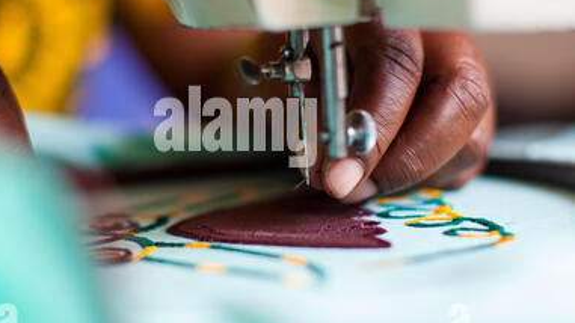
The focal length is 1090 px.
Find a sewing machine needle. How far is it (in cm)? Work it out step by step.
Position in the image: (304, 135)
Endpoints: (299, 85), (307, 186)
Size in the image = sqrt((307 - 299)**2 + (186 - 85)**2) = 101 px
Physical size ~ 2.8 cm
Depth = focal length * physical size / size in the image = 1090 * 2.8 / 101 = 30.2 cm
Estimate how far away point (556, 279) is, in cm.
27.1
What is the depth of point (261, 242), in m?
0.295
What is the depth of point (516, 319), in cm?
25.1
